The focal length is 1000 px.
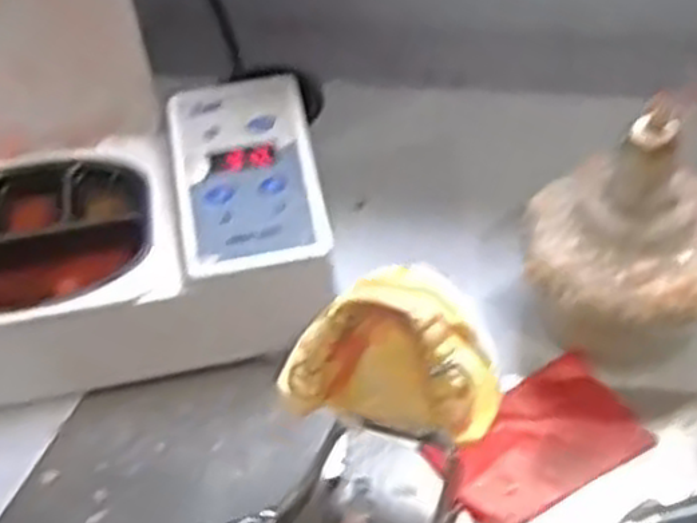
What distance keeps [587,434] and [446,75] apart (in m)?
0.268

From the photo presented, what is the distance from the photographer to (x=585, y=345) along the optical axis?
435 millimetres

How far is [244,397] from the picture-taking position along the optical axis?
444mm

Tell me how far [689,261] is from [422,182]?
18.2 cm

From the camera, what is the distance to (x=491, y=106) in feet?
1.880

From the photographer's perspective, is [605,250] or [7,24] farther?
[7,24]

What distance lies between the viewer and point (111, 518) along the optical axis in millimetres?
401

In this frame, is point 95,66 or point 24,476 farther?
point 95,66

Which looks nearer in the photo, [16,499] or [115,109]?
[16,499]

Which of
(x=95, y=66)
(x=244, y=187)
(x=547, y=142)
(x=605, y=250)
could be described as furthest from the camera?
(x=547, y=142)

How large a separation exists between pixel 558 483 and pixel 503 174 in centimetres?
19.6

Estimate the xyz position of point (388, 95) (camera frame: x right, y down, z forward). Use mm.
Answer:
(24, -96, 595)

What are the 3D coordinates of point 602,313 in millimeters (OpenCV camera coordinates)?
(101, 20, 388)

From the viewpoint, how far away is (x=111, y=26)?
1.594ft

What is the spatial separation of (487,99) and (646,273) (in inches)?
8.63

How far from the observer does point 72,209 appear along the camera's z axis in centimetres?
47.6

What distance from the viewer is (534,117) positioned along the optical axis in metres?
0.561

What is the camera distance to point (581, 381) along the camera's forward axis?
42.7cm

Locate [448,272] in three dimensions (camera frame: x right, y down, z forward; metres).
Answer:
(0.050, 0.005, 0.488)

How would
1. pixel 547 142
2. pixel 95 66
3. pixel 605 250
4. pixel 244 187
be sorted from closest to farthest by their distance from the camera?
pixel 605 250 → pixel 244 187 → pixel 95 66 → pixel 547 142

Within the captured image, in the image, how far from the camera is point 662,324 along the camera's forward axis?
383mm

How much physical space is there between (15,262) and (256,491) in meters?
0.150

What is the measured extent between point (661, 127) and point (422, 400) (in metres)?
0.136
